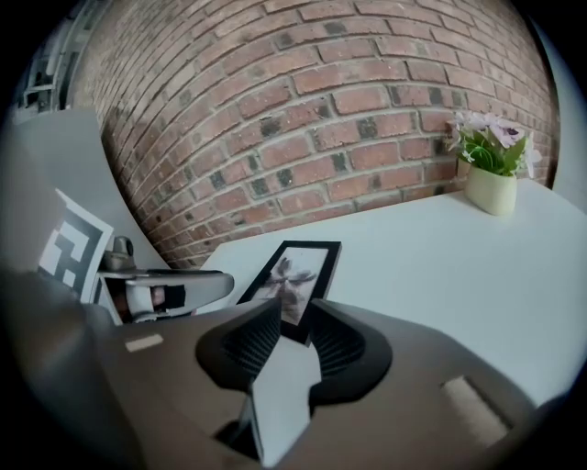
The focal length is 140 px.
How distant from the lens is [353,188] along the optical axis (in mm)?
284

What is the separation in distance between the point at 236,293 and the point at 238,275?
1.65 inches

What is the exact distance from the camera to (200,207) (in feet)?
1.173

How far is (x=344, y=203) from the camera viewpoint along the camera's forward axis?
305 mm

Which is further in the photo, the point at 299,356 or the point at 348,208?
the point at 348,208

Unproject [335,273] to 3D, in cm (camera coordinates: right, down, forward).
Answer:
(5.4, 5.7, 18.2)

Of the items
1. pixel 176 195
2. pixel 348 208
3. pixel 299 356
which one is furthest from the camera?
pixel 176 195

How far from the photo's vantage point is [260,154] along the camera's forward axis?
26.8 cm

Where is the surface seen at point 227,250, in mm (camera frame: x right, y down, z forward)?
(-184, 50, 346)

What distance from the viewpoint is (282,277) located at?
192 mm

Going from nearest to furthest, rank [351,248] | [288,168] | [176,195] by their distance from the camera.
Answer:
[351,248] → [288,168] → [176,195]

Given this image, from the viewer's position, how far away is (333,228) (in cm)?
27.2

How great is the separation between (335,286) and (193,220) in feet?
1.493

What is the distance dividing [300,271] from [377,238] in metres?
0.135

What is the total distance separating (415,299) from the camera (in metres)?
0.111

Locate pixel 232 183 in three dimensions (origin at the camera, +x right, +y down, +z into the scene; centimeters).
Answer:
(-15.4, -11.7, 30.9)

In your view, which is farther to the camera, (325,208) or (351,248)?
(325,208)

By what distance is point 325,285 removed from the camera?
0.521 feet

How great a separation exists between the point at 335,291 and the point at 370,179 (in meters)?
0.242

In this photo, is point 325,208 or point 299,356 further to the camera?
point 325,208

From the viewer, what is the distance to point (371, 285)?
14.8 centimetres

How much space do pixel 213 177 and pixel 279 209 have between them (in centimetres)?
18.8

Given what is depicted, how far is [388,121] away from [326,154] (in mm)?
145
